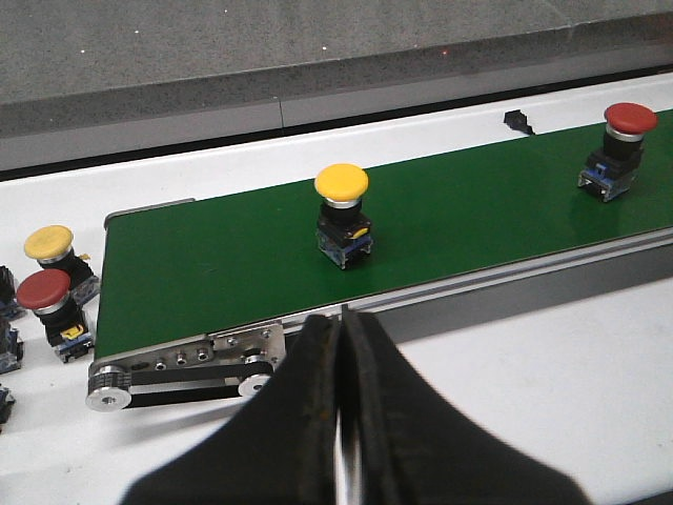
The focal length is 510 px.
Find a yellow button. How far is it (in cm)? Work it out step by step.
Pixel: (342, 181)
Opposite edges: (314, 182), (367, 182)
Apparent size = 367 - 314 = 53 px
Real size ≈ 3.7 cm
Distance from the camera = focal length * real size / apparent size = 510 * 3.7 / 53 = 35.6 cm
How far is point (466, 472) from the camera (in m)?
0.061
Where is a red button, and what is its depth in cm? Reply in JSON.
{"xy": [629, 118], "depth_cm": 40.3}
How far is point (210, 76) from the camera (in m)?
0.580
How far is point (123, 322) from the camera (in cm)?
37.3
